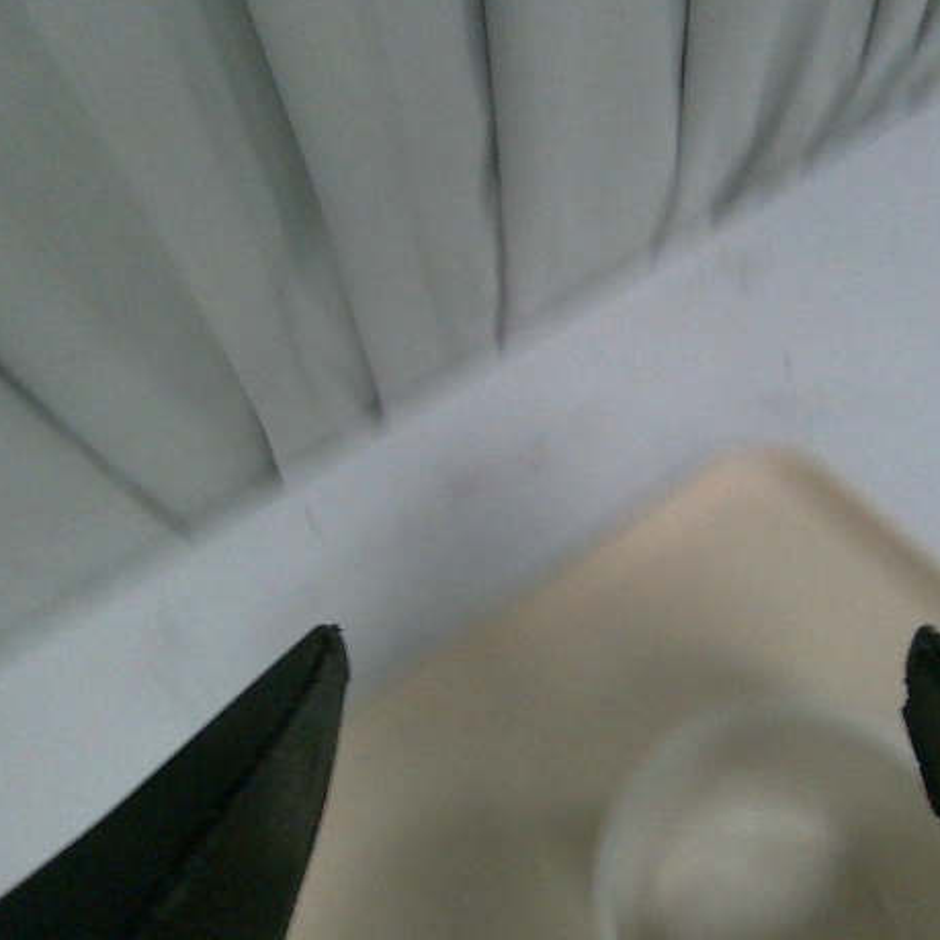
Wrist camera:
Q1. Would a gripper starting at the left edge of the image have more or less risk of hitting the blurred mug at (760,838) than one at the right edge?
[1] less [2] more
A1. [1] less

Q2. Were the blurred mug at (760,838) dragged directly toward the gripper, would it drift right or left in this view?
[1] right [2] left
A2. [2] left

